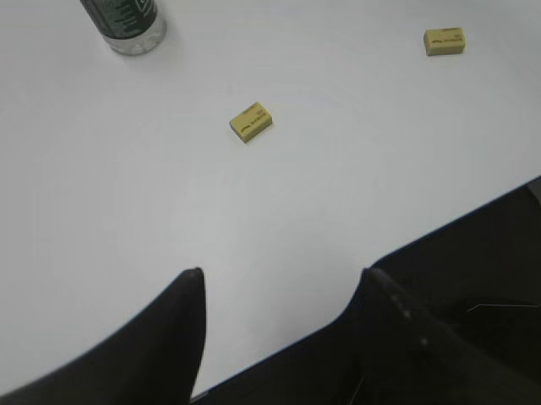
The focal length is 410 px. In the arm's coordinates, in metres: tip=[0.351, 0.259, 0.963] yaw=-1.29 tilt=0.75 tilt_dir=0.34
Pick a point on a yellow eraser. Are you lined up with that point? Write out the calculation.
Yellow eraser: at (256, 118)
Where the gripper would land if lowered straight down: (289, 337)
Offset right in the image ≈ -0.026 m
Offset up in the image ≈ 0.177 m
Image right, in the arm's axes = (cos(yaw), sin(yaw)) = (cos(-1.29), sin(-1.29)) = (0.277, -0.961)
Image up, in the arm's axes = (-sin(yaw), cos(yaw)) = (0.961, 0.277)
Move = offset right × image right + offset up × image up = -0.026 × (0.277, -0.961) + 0.177 × (0.961, 0.277) = (0.163, 0.074) m
Target = tip + move = (0.351, 0.259) + (0.163, 0.074) = (0.514, 0.333) m
Length of the move = √(0.163² + 0.074²) = 0.179 m
Lined up (within 0.02 m)? 0.179 ≥ 0.02, so no
